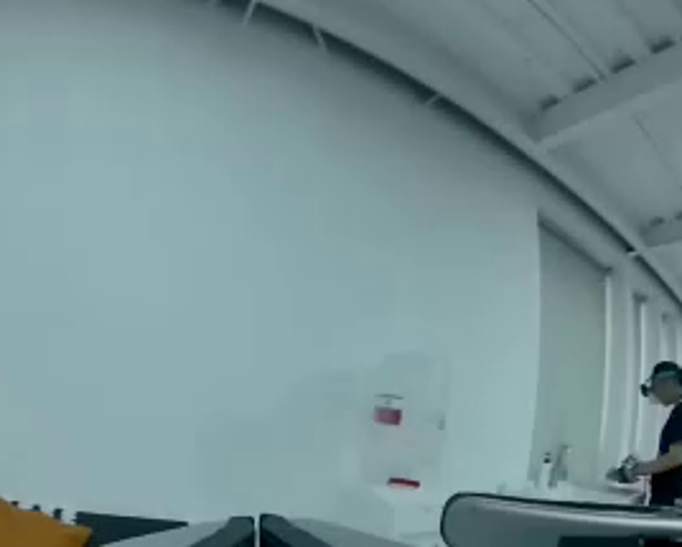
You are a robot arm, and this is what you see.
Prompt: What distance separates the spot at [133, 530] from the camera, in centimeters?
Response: 88.8 cm

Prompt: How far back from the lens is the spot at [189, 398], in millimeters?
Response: 1139 mm

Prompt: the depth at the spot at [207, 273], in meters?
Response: 1.271 m

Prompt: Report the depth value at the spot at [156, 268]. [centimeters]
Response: 116.7 cm

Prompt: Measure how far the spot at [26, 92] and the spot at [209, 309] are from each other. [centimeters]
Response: 102.4 cm

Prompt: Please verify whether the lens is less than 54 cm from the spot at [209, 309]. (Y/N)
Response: N

